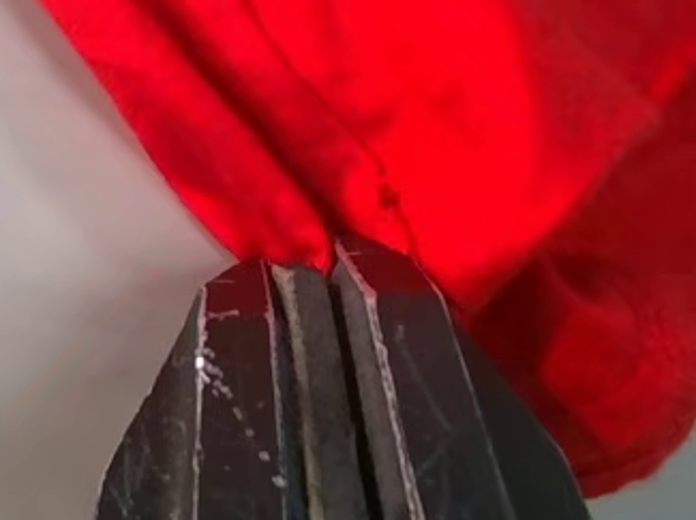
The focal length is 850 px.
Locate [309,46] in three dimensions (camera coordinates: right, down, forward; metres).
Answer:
(-0.005, -0.026, 0.102)

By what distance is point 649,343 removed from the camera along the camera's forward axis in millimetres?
100

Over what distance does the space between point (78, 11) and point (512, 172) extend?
5.2cm

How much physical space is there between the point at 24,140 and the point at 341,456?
57mm

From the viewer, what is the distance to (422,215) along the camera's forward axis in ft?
0.319

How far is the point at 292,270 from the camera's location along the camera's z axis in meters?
0.082

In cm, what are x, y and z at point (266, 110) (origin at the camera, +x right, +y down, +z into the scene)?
(-1.0, -1.8, 9.9)

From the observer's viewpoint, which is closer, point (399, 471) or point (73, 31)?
point (399, 471)

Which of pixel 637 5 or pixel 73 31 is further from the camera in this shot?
pixel 637 5

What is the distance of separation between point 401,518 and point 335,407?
0.041ft

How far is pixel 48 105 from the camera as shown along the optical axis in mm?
99

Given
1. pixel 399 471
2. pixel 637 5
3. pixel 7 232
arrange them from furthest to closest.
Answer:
pixel 637 5
pixel 7 232
pixel 399 471

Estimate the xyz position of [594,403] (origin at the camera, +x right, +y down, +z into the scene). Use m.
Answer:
(0.027, 0.016, 0.100)

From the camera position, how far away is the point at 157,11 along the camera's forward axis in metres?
0.098

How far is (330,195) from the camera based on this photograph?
3.88 inches

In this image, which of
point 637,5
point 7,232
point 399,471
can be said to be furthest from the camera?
point 637,5

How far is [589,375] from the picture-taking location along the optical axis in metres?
0.100

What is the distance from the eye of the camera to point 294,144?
0.324 ft

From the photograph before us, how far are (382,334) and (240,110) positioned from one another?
40 millimetres

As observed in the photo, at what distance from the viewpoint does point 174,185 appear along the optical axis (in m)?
0.095

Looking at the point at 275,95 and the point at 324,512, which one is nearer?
the point at 324,512

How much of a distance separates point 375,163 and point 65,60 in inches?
1.61
